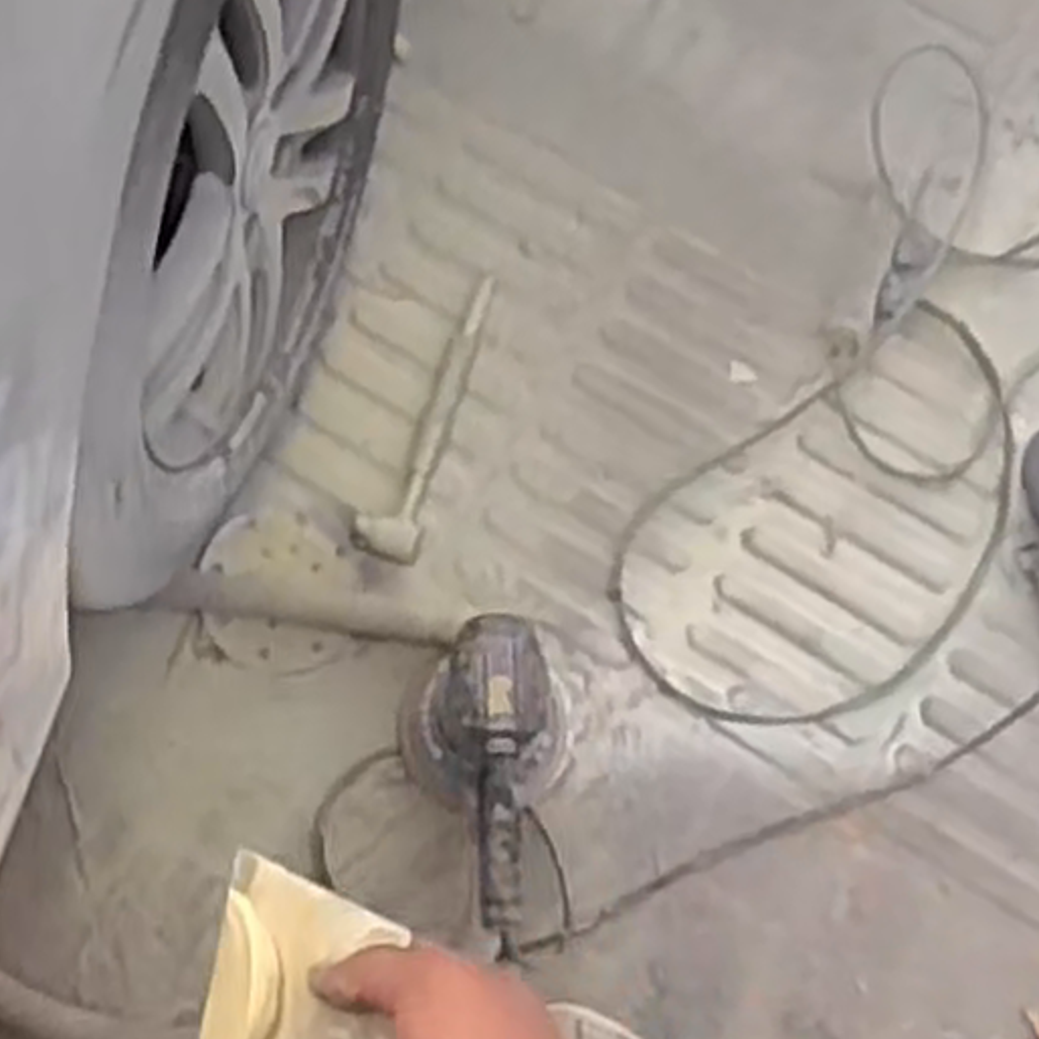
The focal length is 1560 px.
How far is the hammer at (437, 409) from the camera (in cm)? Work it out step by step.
Opposite edges: (485, 277), (398, 565)
True size across the view ≈ 26.0 cm
Apparent size = √((485 − 398)² + (565 − 277)²) = 301 px
Depth = focal length × true size / apparent size = 1560 × 26.0 / 301 = 134.8 cm
